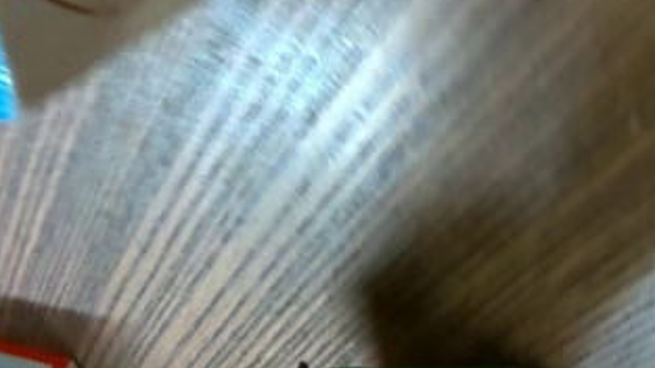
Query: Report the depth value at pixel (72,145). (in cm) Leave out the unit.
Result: 10.4
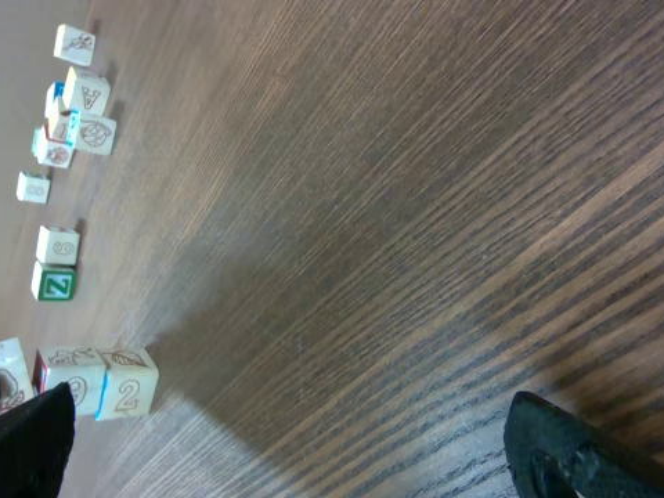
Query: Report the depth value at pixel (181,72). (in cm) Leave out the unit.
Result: 27.0
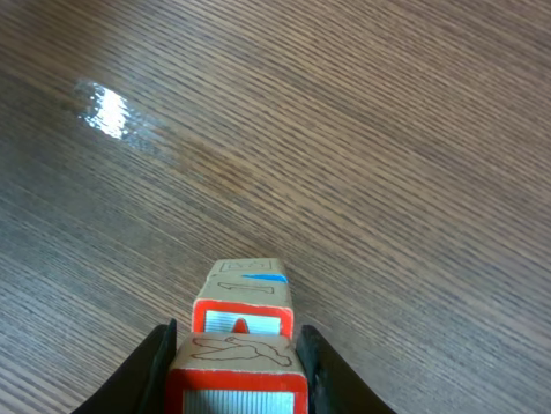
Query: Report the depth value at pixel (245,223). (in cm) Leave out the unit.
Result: 16.8
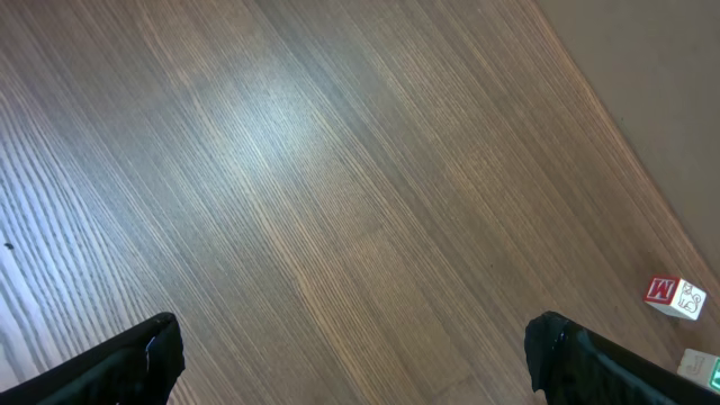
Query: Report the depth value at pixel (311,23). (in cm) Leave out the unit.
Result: 37.3
